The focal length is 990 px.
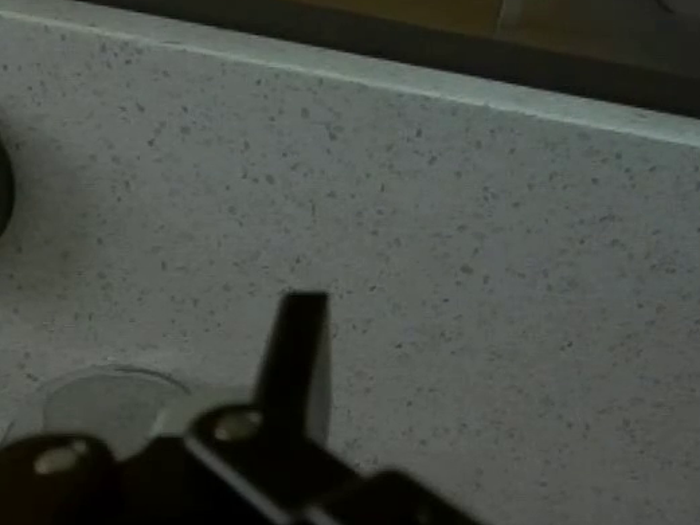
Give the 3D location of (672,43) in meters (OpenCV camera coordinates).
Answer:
(0.160, -0.109, 0.477)

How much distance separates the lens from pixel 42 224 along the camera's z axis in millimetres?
429

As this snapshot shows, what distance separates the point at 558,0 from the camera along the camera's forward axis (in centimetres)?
54.4

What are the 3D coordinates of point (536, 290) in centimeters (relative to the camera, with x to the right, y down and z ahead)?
(8.3, 1.2, 43.2)

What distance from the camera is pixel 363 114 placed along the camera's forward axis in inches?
15.73

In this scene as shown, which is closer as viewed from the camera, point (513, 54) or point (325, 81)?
point (325, 81)

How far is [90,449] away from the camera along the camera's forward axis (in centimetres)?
11.3

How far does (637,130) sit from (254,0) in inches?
6.70

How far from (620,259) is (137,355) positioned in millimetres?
221

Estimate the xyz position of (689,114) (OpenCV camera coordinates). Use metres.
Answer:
(0.151, -0.066, 0.428)

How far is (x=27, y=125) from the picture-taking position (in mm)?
409

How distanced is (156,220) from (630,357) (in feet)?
0.722

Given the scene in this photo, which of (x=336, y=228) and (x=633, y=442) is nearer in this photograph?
(x=336, y=228)

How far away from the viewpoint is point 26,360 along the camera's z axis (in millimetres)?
461

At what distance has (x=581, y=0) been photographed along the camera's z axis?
564mm

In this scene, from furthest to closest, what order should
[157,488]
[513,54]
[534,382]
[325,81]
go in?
[534,382] > [513,54] > [325,81] > [157,488]

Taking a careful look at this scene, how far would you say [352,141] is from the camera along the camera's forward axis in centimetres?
40.5

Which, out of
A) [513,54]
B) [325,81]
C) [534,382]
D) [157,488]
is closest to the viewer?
[157,488]

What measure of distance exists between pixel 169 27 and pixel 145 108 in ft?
0.117

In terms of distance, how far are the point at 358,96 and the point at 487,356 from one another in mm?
135

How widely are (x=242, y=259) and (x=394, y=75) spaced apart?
0.104 metres

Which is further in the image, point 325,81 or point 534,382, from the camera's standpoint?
point 534,382

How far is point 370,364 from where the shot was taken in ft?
1.487
